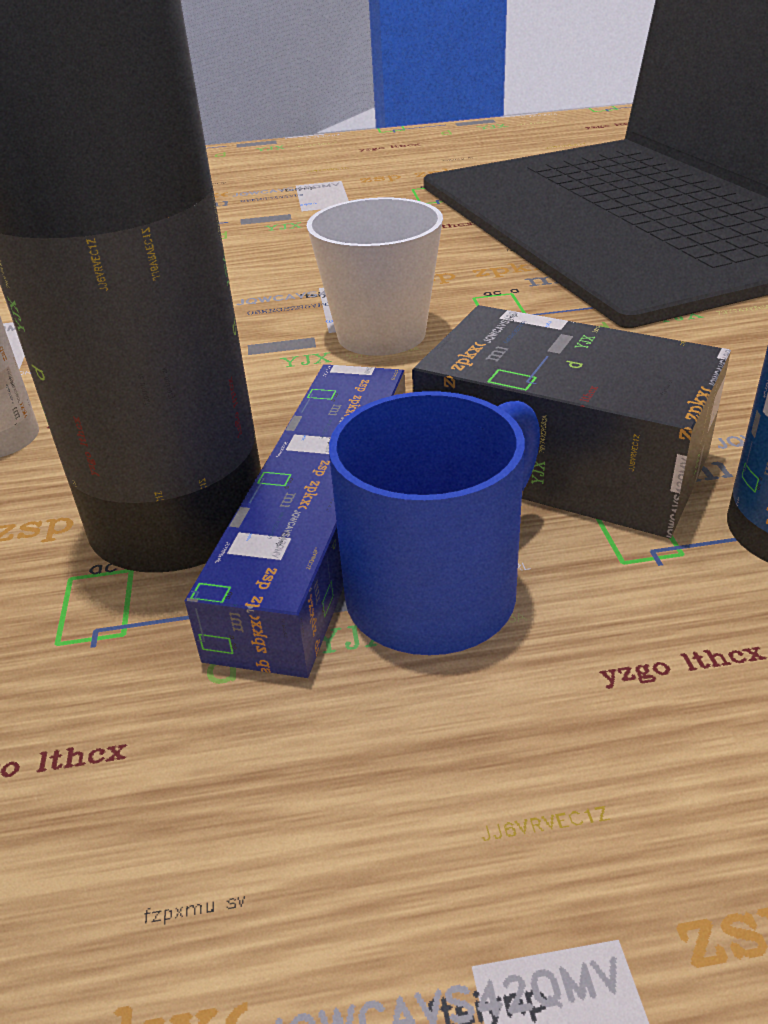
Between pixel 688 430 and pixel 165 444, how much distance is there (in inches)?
8.47

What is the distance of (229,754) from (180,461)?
123 millimetres

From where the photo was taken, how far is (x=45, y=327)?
1.060 ft

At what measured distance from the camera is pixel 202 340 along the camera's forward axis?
0.342 meters

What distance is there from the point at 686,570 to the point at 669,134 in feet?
1.871

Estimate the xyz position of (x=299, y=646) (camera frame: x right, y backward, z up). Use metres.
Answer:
(-0.032, -0.327, -0.051)

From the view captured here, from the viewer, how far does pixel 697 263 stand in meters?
0.603

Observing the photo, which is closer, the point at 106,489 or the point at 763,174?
the point at 106,489

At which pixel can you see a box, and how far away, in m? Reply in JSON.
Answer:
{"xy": [284, 541], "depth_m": 0.350}

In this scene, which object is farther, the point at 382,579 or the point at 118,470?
the point at 118,470

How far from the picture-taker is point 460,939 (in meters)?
0.256

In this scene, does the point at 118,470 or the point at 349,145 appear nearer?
the point at 118,470

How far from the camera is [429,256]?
514 mm

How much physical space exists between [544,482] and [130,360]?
0.639 feet

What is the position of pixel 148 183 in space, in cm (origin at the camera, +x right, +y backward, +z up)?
(-8.1, -29.8, 11.3)

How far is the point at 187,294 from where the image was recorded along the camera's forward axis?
32.8 cm

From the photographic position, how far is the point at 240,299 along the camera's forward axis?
2.052 feet

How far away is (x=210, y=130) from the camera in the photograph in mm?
3882
